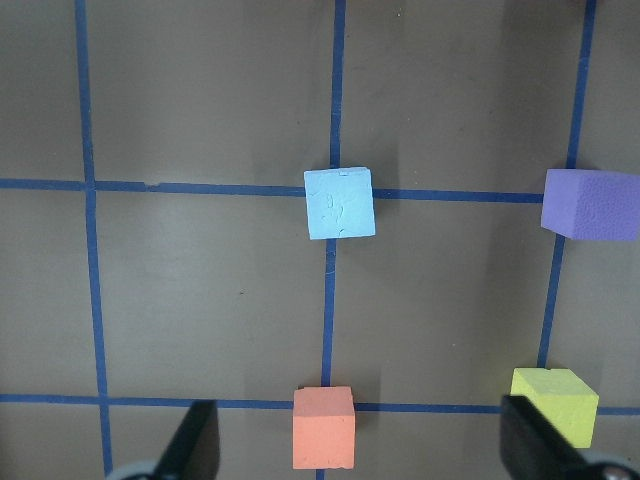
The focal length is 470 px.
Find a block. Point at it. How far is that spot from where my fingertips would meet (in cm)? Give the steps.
Where the fingertips would meet: pixel (356, 407), depth ≈ 16.0 cm
Block: pixel (323, 409), depth ≈ 47.2 cm
Forward = object depth − fingertip depth = 47.2 − 16.0 = 31.2 cm
Right of the fingertips ≈ -1.0 cm
Down from the fingertips ≈ 11.4 cm
Straight-line distance = √(forward² + right² + down²) = √(31.2² + (-1.0)² + 11.4²) = 33.2 cm
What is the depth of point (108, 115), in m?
0.452
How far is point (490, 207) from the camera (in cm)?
47.5
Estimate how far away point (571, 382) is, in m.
0.482
